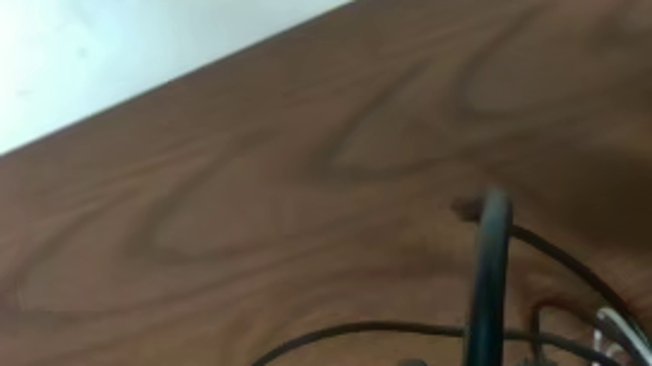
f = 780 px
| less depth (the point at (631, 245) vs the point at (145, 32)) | the point at (631, 245) |
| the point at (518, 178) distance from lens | 44 centimeters |
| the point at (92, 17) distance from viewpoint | 46 centimeters |
